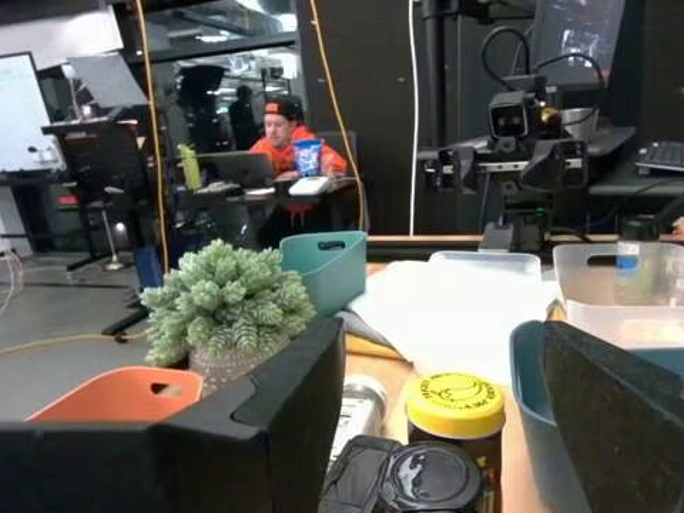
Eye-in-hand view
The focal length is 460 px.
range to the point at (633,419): 6.6 centimetres.
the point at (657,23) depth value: 160.8 centimetres.
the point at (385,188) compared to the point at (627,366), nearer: The point at (627,366).
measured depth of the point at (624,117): 167.9 centimetres.
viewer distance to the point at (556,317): 51.7 centimetres.
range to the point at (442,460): 19.1 centimetres.
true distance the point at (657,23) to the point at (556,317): 172.0 centimetres.
